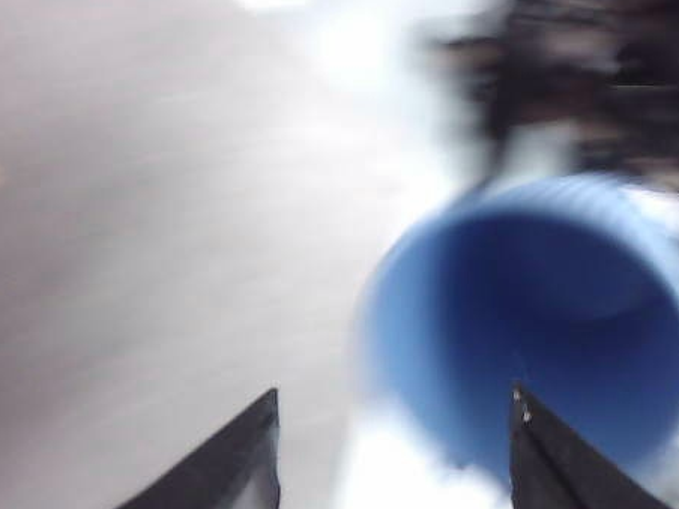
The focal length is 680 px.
**Please compare the point at <283, 138> and the point at <503, 478> and say which is nearer to the camera. Reply in plain English.**
Should be the point at <503, 478>.

**What's the depth to the point at <72, 434>? Reply in plain English.**
I'd estimate 382 mm.

**Is the point at <226, 51> or the point at <150, 479> the nearer one? Reply in plain English.**
The point at <150, 479> is closest.

**Say the depth of the point at <247, 397>. Reply in plain English.**
469 mm.

**Tell me the distance from the viewpoint to the point at <253, 189>. Reply in plain English.**
Around 591 mm.

**what is distance between the point at <150, 479> and the point at <247, 397>
Reply in plain English.**
90 mm or so.

